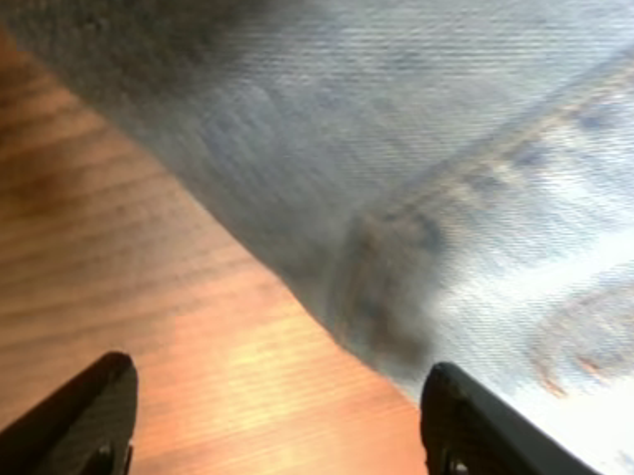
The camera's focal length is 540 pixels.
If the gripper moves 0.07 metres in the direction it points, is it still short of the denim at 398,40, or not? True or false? false
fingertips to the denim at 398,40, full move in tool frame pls right by 0.023 metres, then up by 0.052 metres, then forward by 0.037 metres
